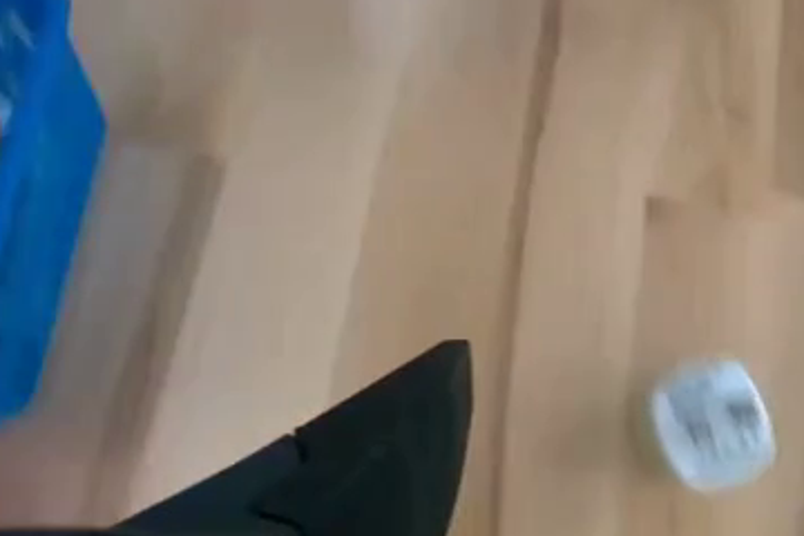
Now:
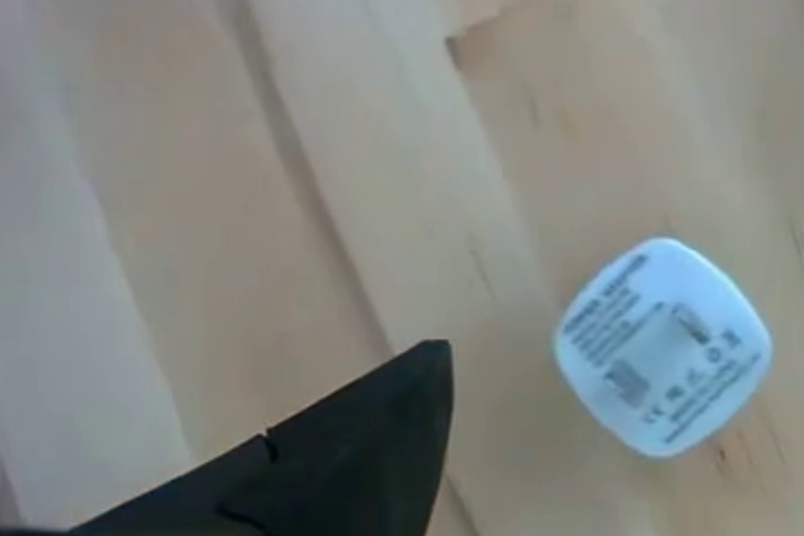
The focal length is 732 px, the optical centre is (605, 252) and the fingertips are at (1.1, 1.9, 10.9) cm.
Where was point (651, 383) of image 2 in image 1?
[713, 437]
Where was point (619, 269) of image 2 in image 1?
[707, 369]
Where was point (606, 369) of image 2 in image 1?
[688, 421]
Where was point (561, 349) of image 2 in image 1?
[658, 402]
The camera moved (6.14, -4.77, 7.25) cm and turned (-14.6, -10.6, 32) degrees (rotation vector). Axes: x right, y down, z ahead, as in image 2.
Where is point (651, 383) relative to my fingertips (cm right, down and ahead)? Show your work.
In image 1: (713, 437)
Lens distortion: small
With the camera's turn undone = (713, 437) rotated by (14.6, 10.6, -32) degrees = (882, 135)
Disparity in y = 135 − 383 = -248 px
Pixels from centre = 135 − 252 = -117 px
Depth = (focal length × move down − pixels from centre × move ahead) / disparity = (732 × (-4.77) − (-117) × 7.25) / (-248) = (-3491.64 − (-848.25)) / (-248) = -2643.39 / (-248) = 10.7 cm
Right of the camera = (x − centre x) × depth / focal length = (651 − 605) × 10.7 / 732 = 0.7 cm
Down from the camera = (y − centre y) × depth / focal length = (383 − 252) × 10.7 / 732 = 1.9 cm
From the fingertips = (right, down, depth) − fingertips = (0.7, 1.9, 10.7) − (1.1, 1.9, 10.9) = (-0.4, 0.0, -0.2) cm
Would the fingertips close on that exact spot? yes
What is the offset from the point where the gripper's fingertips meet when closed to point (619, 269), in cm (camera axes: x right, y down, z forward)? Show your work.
In image 1: (707, 369)
Lens distortion: small
With the camera's turn undone = (707, 369) rotated by (14.6, 10.6, -32) degrees = (842, 77)
Disparity in x = 842 − 619 = 223 px
Pixels from centre = 842 − 605 = 237 px
Depth = (focal length × move right − pixels from centre × move ahead) / disparity = (732 × 6.14 − 237 × 7.25) / 223 = (4494.48 − 1718.25) / 223 = 2776.23 / 223 = 12.4 cm
Right of the camera = (x − centre x) × depth / focal length = (619 − 605) × 12.4 / 732 = 0.2 cm
Down from the camera = (y − centre y) × depth / focal length = (269 − 252) × 12.4 / 732 = 0.3 cm
From the fingertips = (right, down, depth) − fingertips = (0.2, 0.3, 12.4) − (1.1, 1.9, 10.9) = (-0.9, -1.6, 1.5) cm
Would the fingertips close on that exact spot? no
